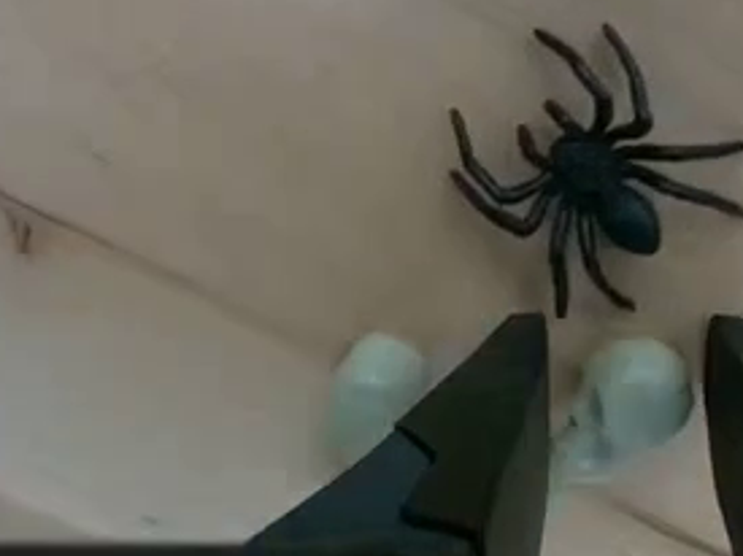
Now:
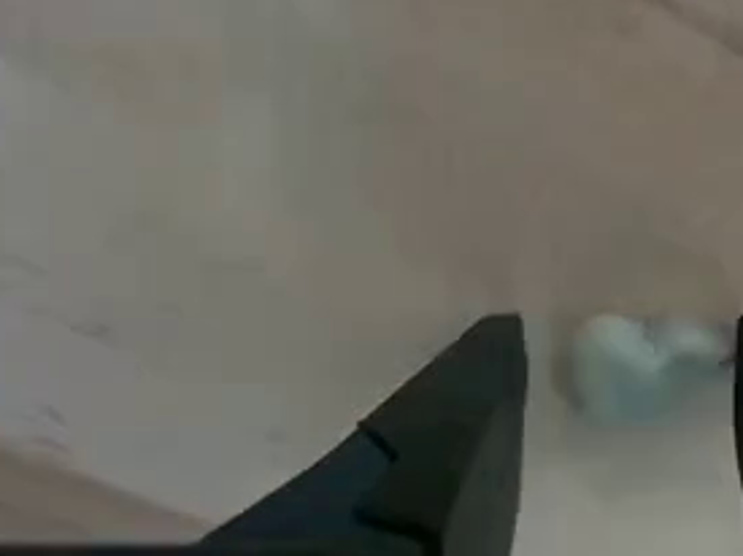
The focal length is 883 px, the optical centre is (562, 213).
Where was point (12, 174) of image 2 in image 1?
out of view
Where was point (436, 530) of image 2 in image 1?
on the gripper
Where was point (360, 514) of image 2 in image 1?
on the gripper
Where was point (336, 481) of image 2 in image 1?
on the gripper
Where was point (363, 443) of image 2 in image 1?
on the gripper
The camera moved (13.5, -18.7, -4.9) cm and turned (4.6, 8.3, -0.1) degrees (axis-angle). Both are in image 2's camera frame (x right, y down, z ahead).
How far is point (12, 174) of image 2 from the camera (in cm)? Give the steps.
In image 1: out of view, so can't triangulate
Depth by eye: about 9.6 cm
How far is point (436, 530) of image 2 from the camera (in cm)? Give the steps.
In image 1: it moves with the camera, so can't triangulate
Depth by eye: about 6.0 cm
